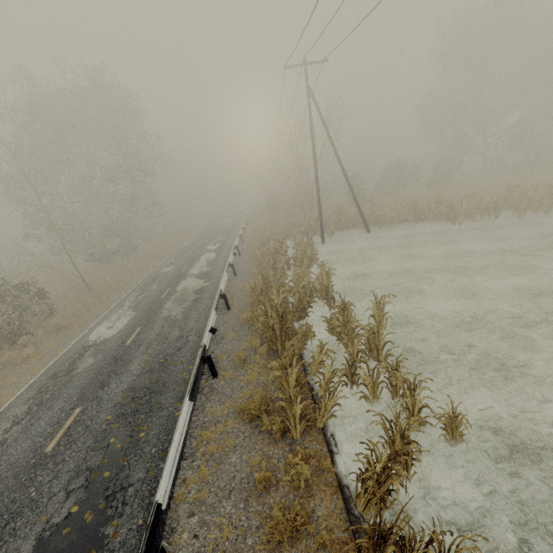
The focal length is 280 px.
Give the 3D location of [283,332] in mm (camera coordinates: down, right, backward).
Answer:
(1888, 249, -9367)

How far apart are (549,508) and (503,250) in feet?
43.2

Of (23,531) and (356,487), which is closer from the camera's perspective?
(356,487)

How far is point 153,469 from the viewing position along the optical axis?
6.41m

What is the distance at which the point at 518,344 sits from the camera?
8570 millimetres

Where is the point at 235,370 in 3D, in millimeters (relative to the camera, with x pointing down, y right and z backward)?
(3192, -1397, -9414)

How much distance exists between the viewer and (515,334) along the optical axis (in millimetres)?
8969

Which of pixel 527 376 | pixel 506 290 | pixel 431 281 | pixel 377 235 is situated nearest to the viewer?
pixel 527 376

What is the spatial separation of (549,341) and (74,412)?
1485cm

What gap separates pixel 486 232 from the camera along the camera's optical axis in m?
17.2

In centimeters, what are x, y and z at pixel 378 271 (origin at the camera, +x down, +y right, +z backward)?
(-27, 573, -1562)

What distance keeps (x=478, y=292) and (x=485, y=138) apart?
32504 millimetres

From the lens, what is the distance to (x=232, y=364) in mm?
9758

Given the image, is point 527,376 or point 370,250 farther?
point 370,250

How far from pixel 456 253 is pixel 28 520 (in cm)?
1917

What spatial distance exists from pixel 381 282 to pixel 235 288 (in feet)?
27.0

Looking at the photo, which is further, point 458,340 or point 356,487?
point 458,340

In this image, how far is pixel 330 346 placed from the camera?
10.4 metres

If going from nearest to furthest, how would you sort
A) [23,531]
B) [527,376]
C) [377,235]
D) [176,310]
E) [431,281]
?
1. [23,531]
2. [527,376]
3. [431,281]
4. [176,310]
5. [377,235]

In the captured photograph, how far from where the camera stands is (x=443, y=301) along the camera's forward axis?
455 inches

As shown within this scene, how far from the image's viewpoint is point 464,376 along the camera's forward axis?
790 centimetres

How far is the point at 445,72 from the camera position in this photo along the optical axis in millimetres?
32562
